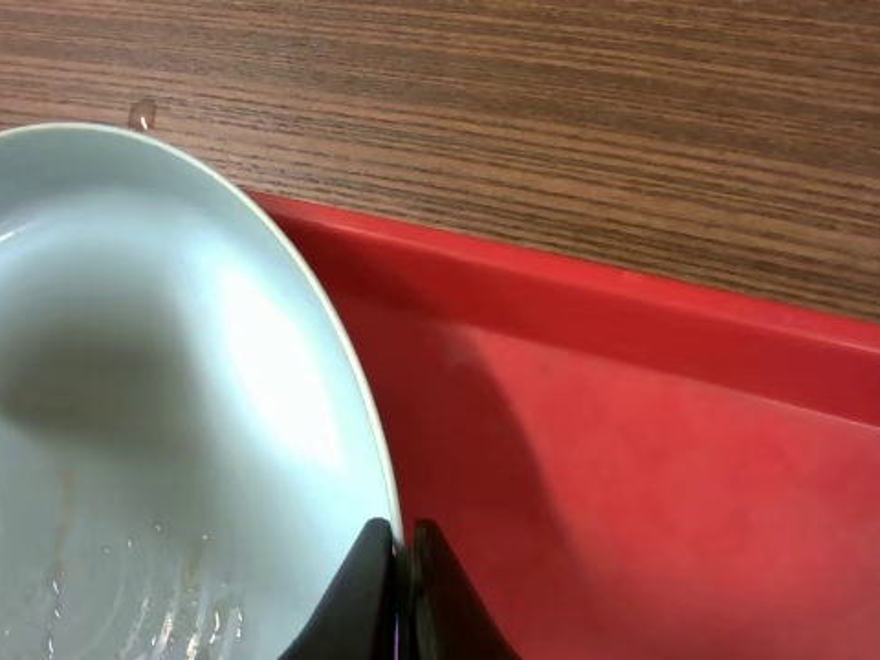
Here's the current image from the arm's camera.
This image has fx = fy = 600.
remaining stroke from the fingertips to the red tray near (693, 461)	2.2 cm
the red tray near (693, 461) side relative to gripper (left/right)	right
